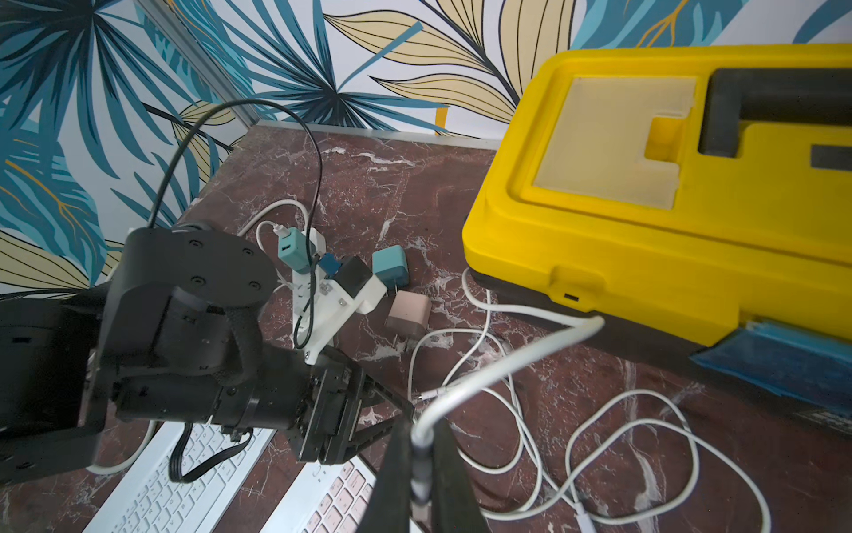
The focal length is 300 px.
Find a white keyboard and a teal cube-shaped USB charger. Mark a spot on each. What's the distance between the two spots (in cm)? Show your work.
White keyboard: at (152, 504), depth ~ 34.4 cm
Teal cube-shaped USB charger: at (388, 260), depth ~ 37.3 cm
Offset in the image plane ~ 37.6 cm
Depth offset = 37.3 - 34.4 = 2.9 cm
Straight-line distance = sqrt(offset in the image plane**2 + depth offset**2) = sqrt(37.6**2 + 2.9**2) = 37.7 cm
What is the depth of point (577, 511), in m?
0.238
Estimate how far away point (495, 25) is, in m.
0.348
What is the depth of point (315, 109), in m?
0.609
